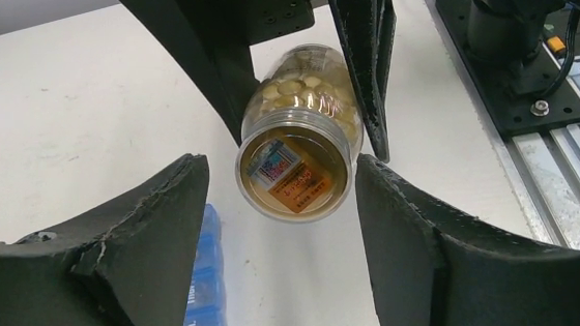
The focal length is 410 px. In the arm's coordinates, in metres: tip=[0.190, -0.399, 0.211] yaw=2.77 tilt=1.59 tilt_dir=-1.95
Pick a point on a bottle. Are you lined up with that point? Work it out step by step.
Bottle: at (302, 127)
Going straight down, the gripper lands at: (348, 310)
Offset right in the image ≈ 0.013 m (measured in the arm's xy plane; from this camera angle, the point appears left of the landing spot)
Offset up in the image ≈ 0.000 m
Image right, in the arm's axes = (cos(yaw), sin(yaw)) = (cos(2.77), sin(2.77)) = (-0.932, 0.363)
Image up, in the arm's axes = (-sin(yaw), cos(yaw)) = (-0.363, -0.932)
Move = offset right × image right + offset up × image up = 0.013 × (-0.932, 0.363) + 0.000 × (-0.363, -0.932) = (-0.012, 0.005) m
Target = tip + move = (0.190, -0.399) + (-0.012, 0.005) = (0.178, -0.394) m
Length of the move = √((-0.012)² + 0.005²) = 0.013 m
Lined up (within 0.02 m)? 0.013 < 0.02, so yes
